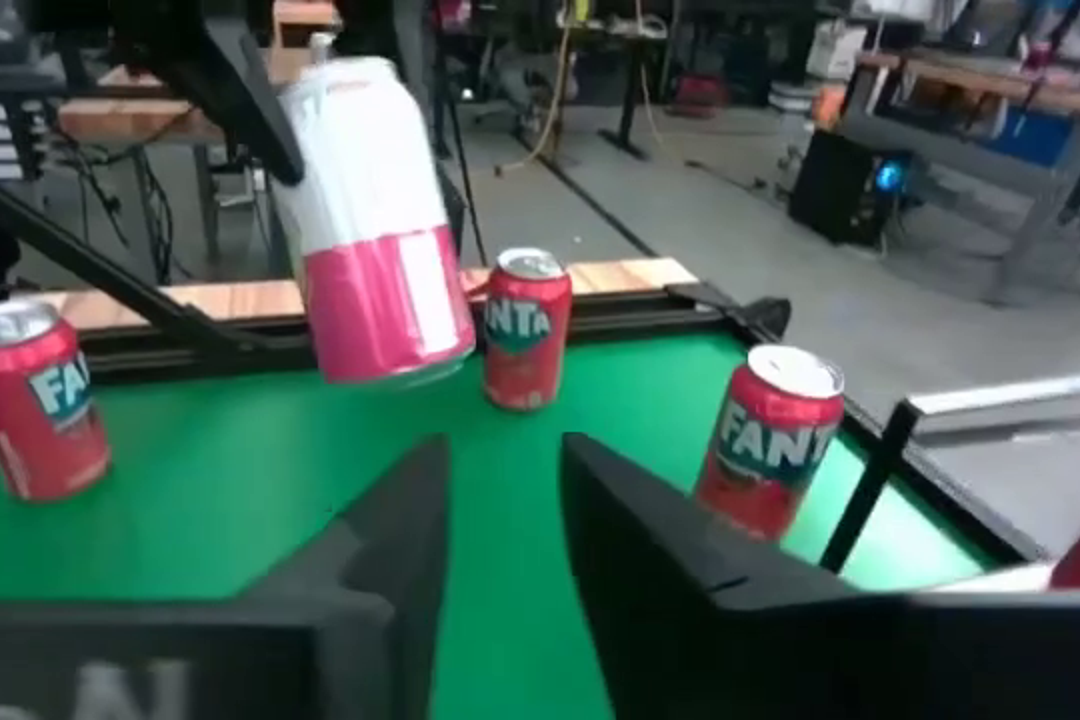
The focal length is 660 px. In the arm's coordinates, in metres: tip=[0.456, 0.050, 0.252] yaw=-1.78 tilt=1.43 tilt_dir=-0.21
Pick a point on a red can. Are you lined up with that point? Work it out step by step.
Red can: at (23, 363)
Going straight down, the gripper lands: below the picture
Gap right in the picture ≈ -0.258 m
Gap up in the picture ≈ 0.238 m
Picture right, in the arm's axes = (cos(yaw), sin(yaw)) = (cos(-1.78), sin(-1.78)) = (-0.208, -0.978)
Picture up, in the arm's axes = (-sin(yaw), cos(yaw)) = (0.978, -0.208)
Move = gap right · picture right + gap up · picture up = -0.258 · (-0.208, -0.978) + 0.238 · (0.978, -0.208) = (0.286, 0.203) m
Target = tip + move = (0.456, 0.050) + (0.286, 0.203) = (0.742, 0.253) m
Distance to move = √(0.286² + 0.203²) = 0.351 m
Lined up (within 0.02 m)? 0.351 ≥ 0.02, so no
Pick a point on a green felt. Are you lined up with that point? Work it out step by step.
Green felt: at (249, 453)
Going straight down, the gripper lands: below the picture
Gap right in the picture ≈ -0.157 m
Gap up in the picture ≈ 0.298 m
Picture right, in the arm's axes = (cos(yaw), sin(yaw)) = (cos(-1.78), sin(-1.78)) = (-0.208, -0.978)
Picture up, in the arm's axes = (-sin(yaw), cos(yaw)) = (0.978, -0.208)
Move = gap right · picture right + gap up · picture up = -0.157 · (-0.208, -0.978) + 0.298 · (0.978, -0.208) = (0.324, 0.092) m
Target = tip + move = (0.456, 0.050) + (0.324, 0.092) = (0.780, 0.142) m
Distance to move = √(0.324² + 0.092²) = 0.337 m
Lined up (within 0.02 m)? 0.337 ≥ 0.02, so no
